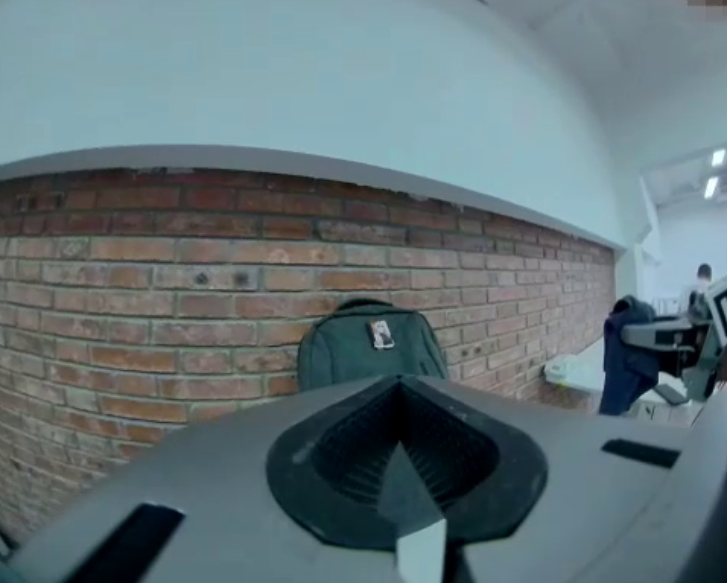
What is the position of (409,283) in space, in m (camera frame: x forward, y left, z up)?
(0.599, -0.122, 0.019)

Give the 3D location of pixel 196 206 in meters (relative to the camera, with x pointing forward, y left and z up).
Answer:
(0.431, 0.368, 0.175)

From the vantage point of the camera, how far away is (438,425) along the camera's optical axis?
3.21 inches

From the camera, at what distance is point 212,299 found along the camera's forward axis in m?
0.45

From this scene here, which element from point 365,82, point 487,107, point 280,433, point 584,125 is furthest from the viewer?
point 584,125

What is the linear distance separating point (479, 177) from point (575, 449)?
2.006 ft

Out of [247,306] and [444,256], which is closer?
[247,306]

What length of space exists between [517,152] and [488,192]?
23.4cm

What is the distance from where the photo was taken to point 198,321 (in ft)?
1.45

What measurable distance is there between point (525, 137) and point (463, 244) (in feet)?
1.47

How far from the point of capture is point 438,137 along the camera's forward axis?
44.5 centimetres

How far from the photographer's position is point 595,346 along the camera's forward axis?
982 millimetres

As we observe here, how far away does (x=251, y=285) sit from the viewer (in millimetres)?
476

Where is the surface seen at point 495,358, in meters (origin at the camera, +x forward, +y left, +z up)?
(0.708, -0.447, -0.242)

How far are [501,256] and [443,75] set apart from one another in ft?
2.01

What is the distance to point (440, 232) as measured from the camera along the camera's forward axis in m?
0.63

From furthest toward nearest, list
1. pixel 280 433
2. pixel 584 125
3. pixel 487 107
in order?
1. pixel 584 125
2. pixel 487 107
3. pixel 280 433

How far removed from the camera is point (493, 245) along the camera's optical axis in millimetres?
704

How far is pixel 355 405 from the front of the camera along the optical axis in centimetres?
8.7

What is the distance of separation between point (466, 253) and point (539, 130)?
0.60 metres

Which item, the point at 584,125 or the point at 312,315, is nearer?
the point at 312,315

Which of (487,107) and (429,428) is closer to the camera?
(429,428)

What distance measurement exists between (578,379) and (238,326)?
3.832ft
